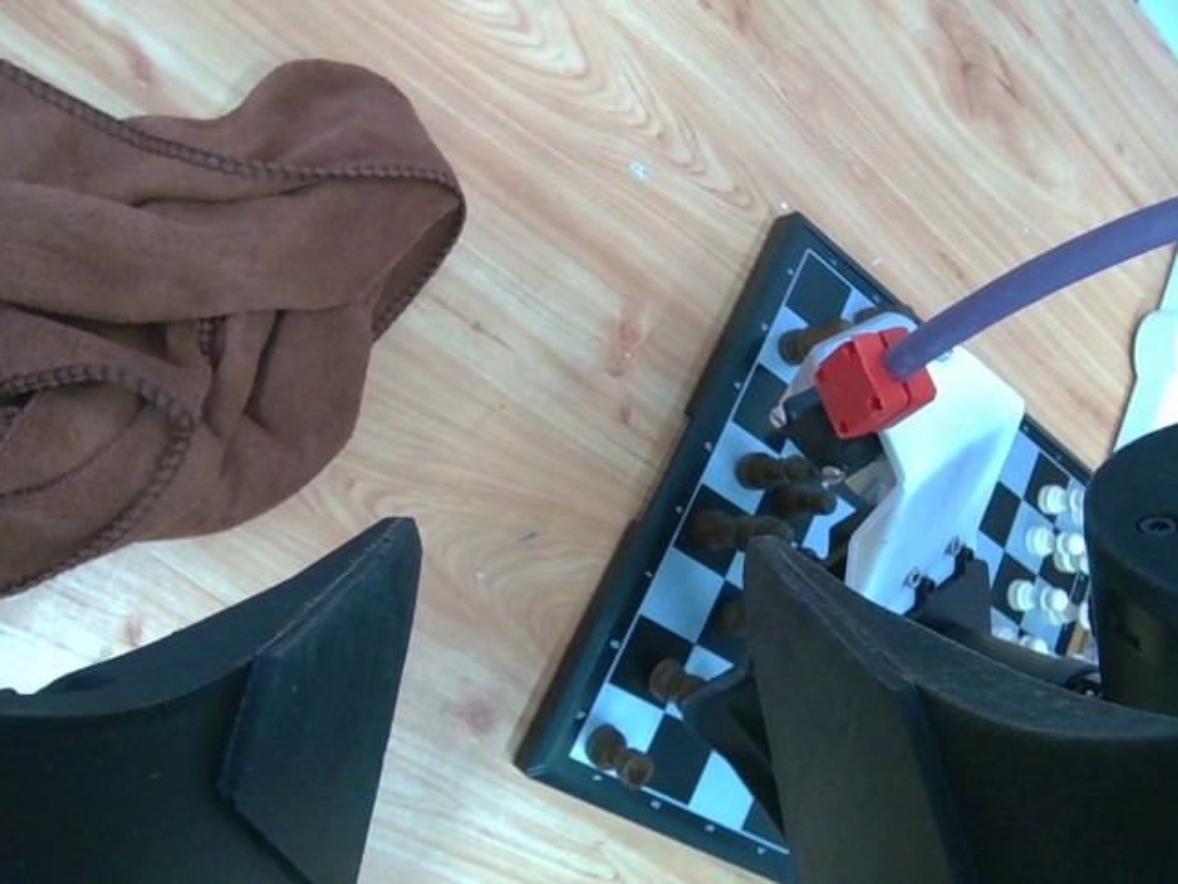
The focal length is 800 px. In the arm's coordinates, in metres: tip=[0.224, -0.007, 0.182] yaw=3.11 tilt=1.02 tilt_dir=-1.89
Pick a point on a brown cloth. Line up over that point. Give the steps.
Brown cloth: at (67, 314)
Going straight down, the gripper lands at: (390, 526)
Gap right in the picture ≈ -0.108 m
Gap up in the picture ≈ 0.064 m
Picture right, in the arm's axes = (cos(yaw), sin(yaw)) = (cos(3.11), sin(3.11)) = (-1.000, 0.032)
Picture up, in the arm's axes = (-sin(yaw), cos(yaw)) = (-0.032, -1.000)
Move = gap right · picture right + gap up · picture up = -0.108 · (-1.000, 0.032) + 0.064 · (-0.032, -1.000) = (0.106, -0.067) m
New position = tip + move = (0.224, -0.007) + (0.106, -0.067) = (0.330, -0.074) m
Length of the move = √(0.106² + (-0.067)²) = 0.125 m
Already lined up (within 0.02 m)? 0.125 ≥ 0.02, so no
